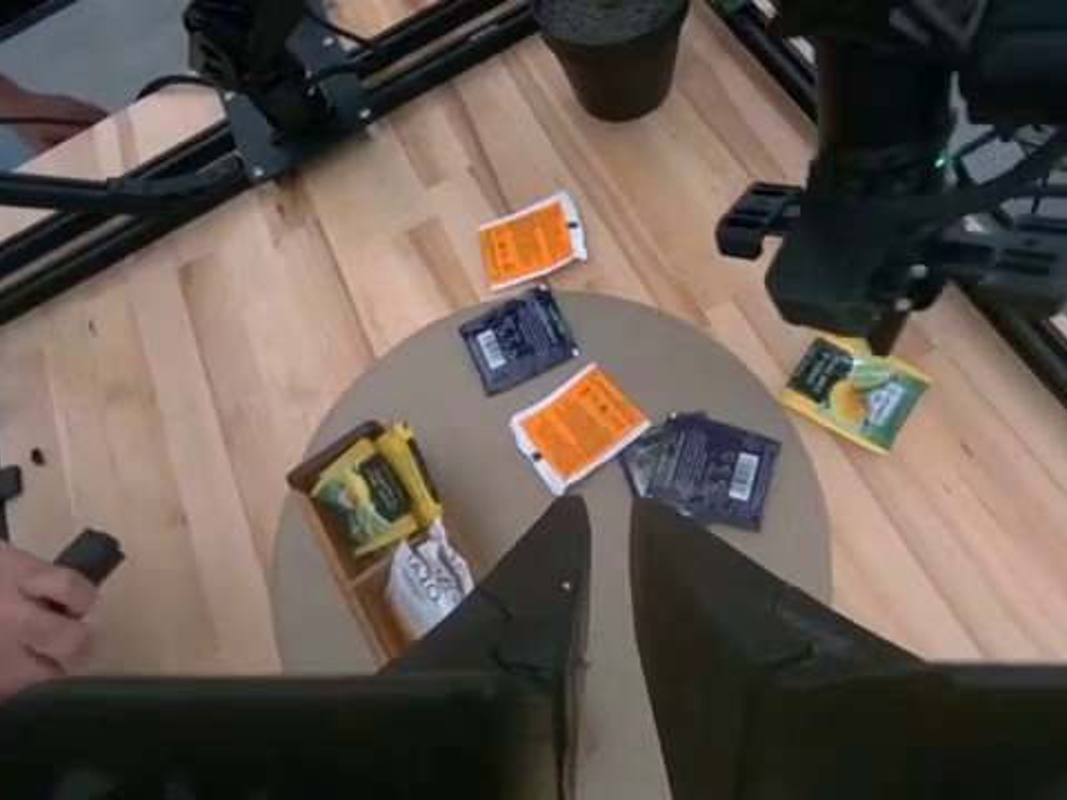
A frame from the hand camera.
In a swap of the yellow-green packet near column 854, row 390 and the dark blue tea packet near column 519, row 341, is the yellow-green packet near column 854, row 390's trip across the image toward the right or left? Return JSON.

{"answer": "left"}

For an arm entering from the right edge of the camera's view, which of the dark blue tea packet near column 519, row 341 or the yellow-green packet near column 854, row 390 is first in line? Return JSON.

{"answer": "the yellow-green packet"}

